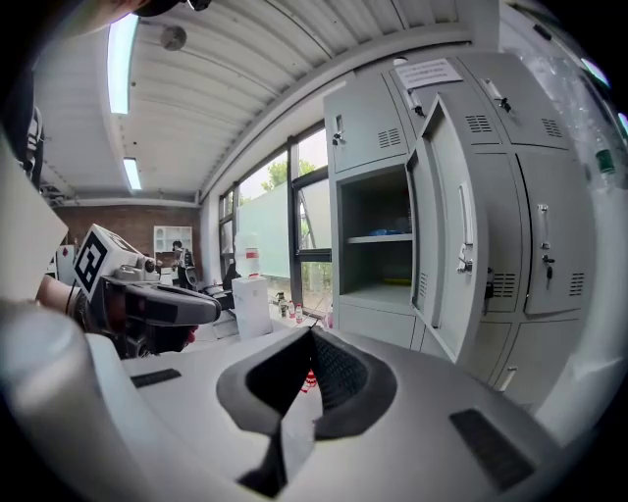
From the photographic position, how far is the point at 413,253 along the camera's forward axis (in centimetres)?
36.5

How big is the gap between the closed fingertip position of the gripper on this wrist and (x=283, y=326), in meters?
1.512

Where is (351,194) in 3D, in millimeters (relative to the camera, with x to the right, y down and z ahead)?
(158, -246, 592)

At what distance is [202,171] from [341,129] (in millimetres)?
3290

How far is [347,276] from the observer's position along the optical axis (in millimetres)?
563

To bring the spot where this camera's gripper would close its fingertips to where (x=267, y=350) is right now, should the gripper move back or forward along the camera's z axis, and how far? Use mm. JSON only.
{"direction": "back", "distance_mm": 39}

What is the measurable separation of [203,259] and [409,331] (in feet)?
14.053

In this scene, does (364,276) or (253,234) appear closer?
(364,276)

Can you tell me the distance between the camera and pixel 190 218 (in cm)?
321.0

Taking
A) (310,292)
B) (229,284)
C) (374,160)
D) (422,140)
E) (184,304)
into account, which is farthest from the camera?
(229,284)

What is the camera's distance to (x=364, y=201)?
2.293 ft

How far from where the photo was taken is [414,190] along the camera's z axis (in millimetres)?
352

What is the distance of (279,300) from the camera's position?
1684mm

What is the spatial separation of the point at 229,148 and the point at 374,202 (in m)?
2.566

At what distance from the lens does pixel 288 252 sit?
168.5 cm

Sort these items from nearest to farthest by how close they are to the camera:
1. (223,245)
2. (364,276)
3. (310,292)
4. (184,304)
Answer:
(184,304) < (364,276) < (310,292) < (223,245)

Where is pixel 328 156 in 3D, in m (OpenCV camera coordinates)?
(0.054, -0.379, 0.520)

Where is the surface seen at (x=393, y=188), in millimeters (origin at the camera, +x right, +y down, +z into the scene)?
(358, -289, 590)

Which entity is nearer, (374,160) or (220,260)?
(374,160)

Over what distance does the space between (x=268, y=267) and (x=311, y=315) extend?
3.153ft

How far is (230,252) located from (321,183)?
8.086 feet

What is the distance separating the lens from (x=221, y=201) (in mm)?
3095

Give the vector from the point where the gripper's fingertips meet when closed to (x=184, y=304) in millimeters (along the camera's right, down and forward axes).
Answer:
(-119, -3, 6)

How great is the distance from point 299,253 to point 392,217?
108.7 cm

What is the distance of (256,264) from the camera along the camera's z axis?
1.461 meters

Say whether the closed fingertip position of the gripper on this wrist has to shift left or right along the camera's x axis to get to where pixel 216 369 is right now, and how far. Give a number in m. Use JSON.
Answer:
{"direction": "left", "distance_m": 0.032}

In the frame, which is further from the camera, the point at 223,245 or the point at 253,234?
the point at 223,245
